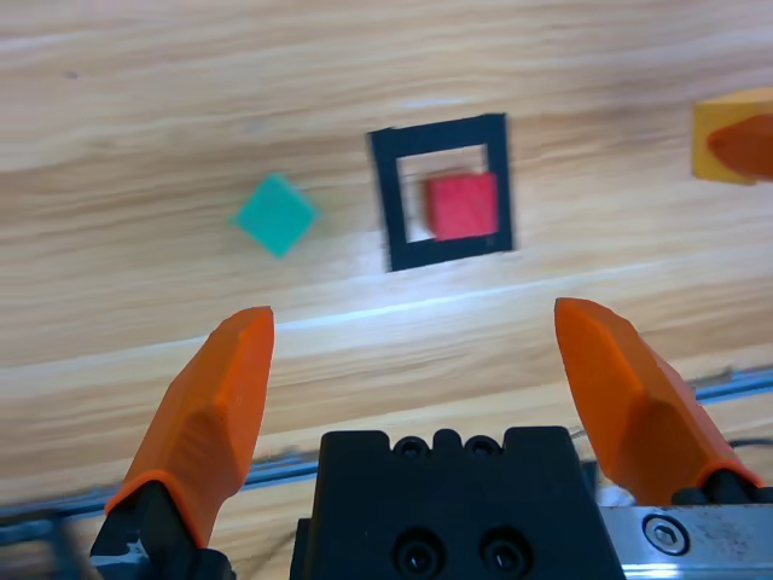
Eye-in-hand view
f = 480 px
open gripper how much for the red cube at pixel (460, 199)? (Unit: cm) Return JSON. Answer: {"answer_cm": 5}
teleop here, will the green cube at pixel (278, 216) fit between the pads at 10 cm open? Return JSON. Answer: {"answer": true}
